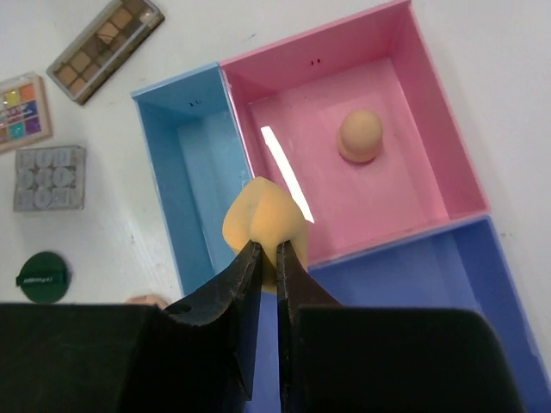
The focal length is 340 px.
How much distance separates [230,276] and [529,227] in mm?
293

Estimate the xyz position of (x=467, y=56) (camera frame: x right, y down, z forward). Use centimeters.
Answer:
(16.9, -13.5, 30.6)

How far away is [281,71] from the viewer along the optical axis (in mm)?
287

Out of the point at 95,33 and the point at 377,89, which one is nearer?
the point at 377,89

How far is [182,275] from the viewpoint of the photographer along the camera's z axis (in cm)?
25.0

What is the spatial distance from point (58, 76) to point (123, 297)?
0.24 meters

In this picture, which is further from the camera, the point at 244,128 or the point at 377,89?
the point at 377,89

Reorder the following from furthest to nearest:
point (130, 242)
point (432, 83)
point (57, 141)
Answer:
point (57, 141) → point (130, 242) → point (432, 83)

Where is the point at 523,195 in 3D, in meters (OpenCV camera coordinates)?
(0.208, -0.007, 0.289)

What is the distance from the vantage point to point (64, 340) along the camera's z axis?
0.03 m

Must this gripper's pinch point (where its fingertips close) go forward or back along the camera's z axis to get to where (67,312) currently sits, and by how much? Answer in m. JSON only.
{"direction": "back", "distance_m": 0.116}

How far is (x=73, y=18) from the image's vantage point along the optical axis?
14.32 inches

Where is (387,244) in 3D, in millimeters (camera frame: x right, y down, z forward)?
(71, 28, 230)

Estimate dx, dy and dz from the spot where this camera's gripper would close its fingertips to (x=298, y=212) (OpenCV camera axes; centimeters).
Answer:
(1.3, -1.6, 0.0)

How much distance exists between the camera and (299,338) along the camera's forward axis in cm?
3.2

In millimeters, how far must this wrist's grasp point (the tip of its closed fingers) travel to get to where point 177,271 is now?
124

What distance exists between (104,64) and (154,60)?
0.165 feet

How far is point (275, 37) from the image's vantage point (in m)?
0.33

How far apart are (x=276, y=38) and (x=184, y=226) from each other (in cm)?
20.4

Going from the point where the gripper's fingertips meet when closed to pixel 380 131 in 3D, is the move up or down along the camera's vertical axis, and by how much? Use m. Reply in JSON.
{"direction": "up", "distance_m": 0.077}

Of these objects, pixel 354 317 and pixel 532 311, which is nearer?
pixel 354 317

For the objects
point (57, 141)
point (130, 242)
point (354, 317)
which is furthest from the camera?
point (57, 141)

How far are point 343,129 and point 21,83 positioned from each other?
0.35 metres

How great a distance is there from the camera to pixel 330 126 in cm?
31.3

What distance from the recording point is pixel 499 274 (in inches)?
9.00

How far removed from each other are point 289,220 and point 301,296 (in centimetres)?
6.1

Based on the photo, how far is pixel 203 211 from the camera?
320mm
